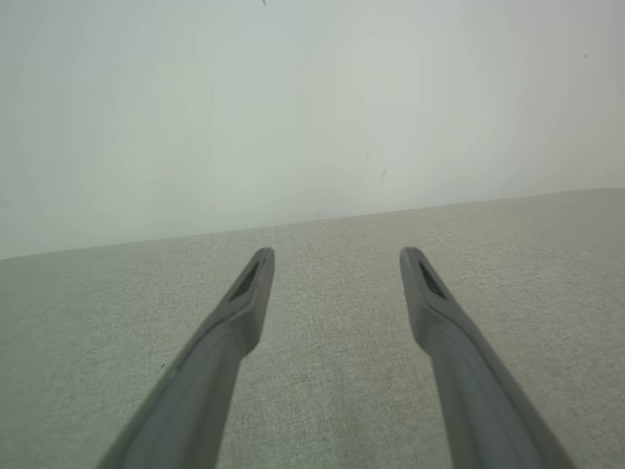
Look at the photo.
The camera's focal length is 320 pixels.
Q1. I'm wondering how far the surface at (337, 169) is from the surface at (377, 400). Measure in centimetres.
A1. 39.8 centimetres

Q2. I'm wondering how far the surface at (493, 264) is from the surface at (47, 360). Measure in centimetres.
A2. 33.9 centimetres

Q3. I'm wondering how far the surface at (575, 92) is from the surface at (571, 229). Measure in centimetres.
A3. 37.8 centimetres

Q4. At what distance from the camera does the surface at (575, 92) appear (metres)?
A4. 0.534 metres

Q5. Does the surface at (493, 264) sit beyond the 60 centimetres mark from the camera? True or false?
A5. false

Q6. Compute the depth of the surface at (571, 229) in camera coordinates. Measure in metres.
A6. 0.335 metres

